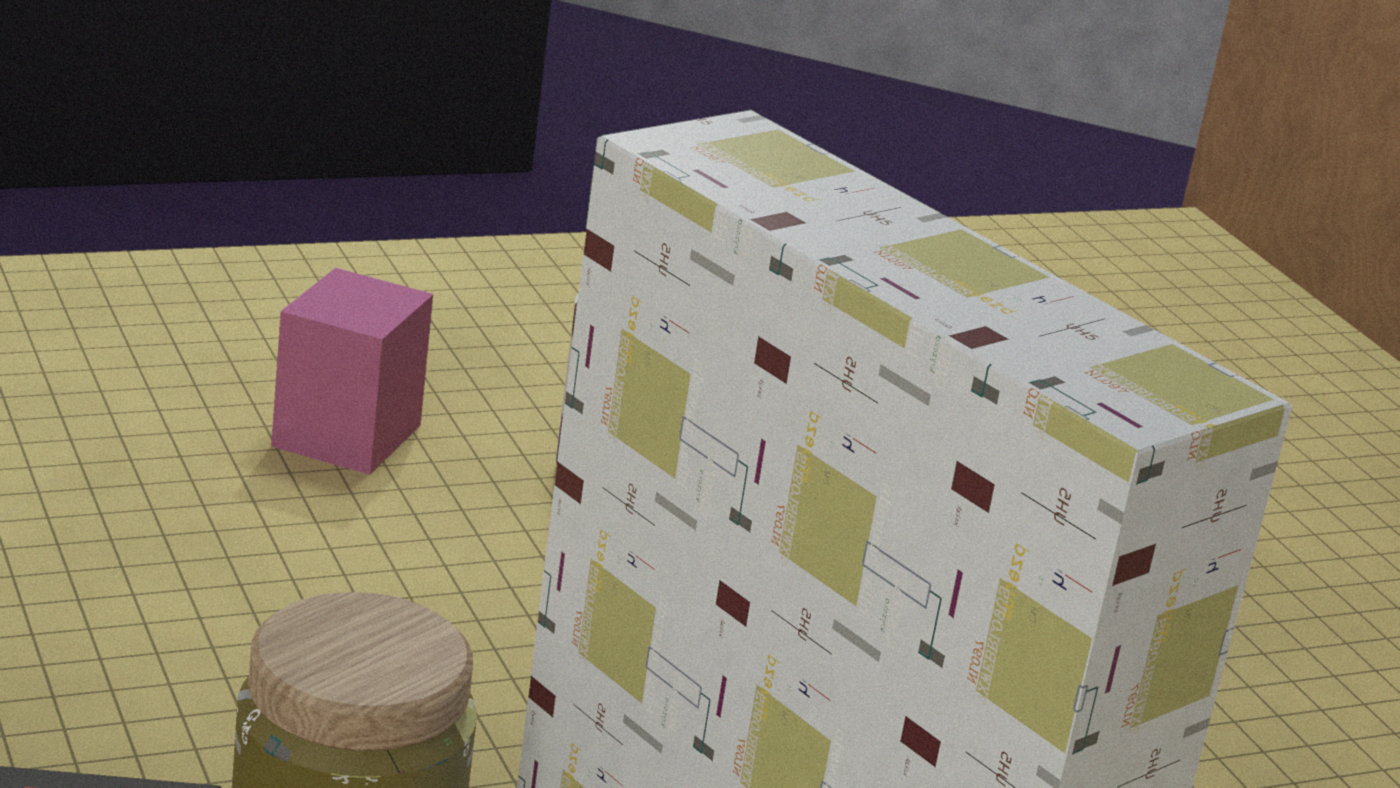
Input: Depth of the jar located at (356, 698) from the viewer?
Output: 713 mm
Input: Is the surface at (724, 426) more remote from the camera than the block located at (351, 370)? Reply YES or NO.
Output: NO
Input: the camera and the surface at (1189, 132) more than 10000 mm apart? Reply YES or NO.
Output: NO
Input: What's farther from the viewpoint: the surface at (140, 113) or the surface at (231, 458)?
Output: The surface at (140, 113)
Input: Identify whichever of the surface at (18, 581) and the surface at (705, 182) lies farther from the camera.
Output: The surface at (18, 581)
Input: Guess how far the surface at (8, 97) is from the lens.
Output: 3397 mm
Input: Based on this photo, what's the distance between the surface at (1189, 132) and the block located at (351, 370)?
Output: 3299 mm
